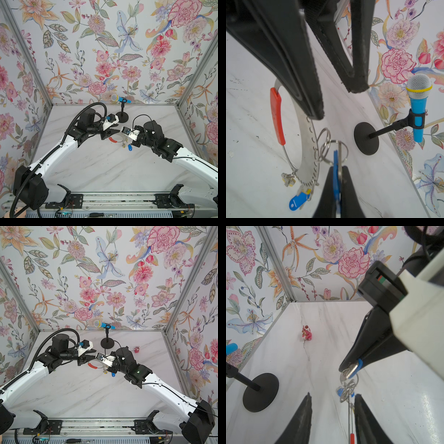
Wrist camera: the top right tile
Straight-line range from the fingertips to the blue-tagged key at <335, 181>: 2.0 centimeters.
